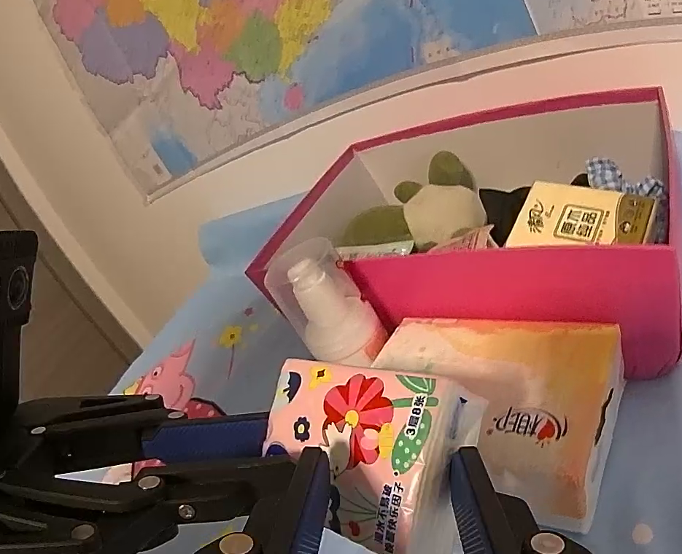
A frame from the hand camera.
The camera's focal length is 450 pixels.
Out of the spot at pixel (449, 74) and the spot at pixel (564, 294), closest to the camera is the spot at pixel (564, 294).
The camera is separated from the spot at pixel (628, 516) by 14.5 cm.
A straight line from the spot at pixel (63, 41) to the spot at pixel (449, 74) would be 75.0 cm long.
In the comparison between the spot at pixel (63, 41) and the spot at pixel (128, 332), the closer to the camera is the spot at pixel (63, 41).
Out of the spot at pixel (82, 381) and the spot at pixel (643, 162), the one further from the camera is the spot at pixel (82, 381).
